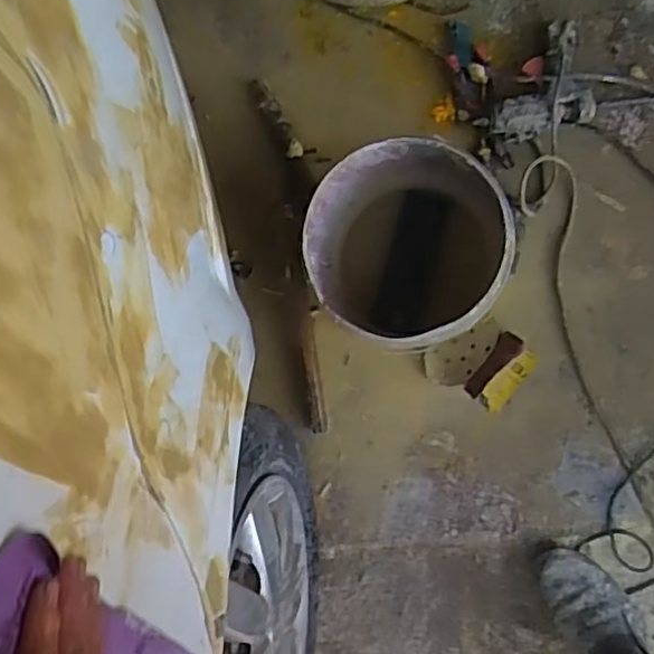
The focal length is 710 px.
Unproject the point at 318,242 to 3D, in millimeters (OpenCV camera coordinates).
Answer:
(-12, -117, 971)

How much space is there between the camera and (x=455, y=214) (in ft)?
3.343

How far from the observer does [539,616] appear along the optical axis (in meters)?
1.076

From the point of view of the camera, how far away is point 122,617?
0.469 m

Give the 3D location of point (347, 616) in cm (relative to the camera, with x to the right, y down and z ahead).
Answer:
(3.2, 46.4, 113.7)

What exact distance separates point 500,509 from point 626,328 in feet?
1.101

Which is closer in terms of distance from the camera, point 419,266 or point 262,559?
point 262,559

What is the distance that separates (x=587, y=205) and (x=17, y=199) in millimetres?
901

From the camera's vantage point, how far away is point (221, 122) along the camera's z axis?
1.192m

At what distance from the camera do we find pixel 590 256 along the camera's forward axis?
1077 mm

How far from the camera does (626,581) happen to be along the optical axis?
1.061 meters

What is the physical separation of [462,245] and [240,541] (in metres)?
0.513

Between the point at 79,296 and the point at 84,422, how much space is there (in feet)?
0.266

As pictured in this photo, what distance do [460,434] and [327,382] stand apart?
0.742ft

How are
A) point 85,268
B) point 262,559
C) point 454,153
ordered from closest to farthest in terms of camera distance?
point 85,268 → point 262,559 → point 454,153

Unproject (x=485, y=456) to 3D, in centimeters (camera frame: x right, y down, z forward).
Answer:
(24.5, 20.1, 109.5)

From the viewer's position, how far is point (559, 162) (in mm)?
1078

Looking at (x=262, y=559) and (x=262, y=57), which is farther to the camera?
(x=262, y=57)

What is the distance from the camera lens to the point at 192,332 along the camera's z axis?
65.2 cm

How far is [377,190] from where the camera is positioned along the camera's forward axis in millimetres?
1079

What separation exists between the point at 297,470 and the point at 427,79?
2.121 feet

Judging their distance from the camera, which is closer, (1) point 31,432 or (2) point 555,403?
(1) point 31,432

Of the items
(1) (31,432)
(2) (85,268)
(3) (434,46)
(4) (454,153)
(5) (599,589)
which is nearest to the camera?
(1) (31,432)
